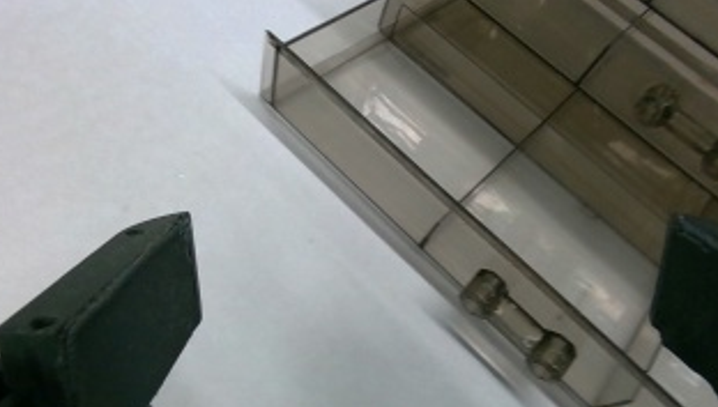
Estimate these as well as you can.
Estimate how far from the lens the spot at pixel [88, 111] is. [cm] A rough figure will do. 16 centimeters.
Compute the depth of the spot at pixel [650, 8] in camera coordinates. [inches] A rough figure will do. 6 inches.
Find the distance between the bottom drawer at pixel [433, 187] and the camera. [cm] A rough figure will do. 14 centimeters.
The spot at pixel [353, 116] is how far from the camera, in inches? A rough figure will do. 6 inches.
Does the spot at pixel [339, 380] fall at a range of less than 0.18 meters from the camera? Yes.
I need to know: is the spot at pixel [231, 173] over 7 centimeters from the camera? Yes.
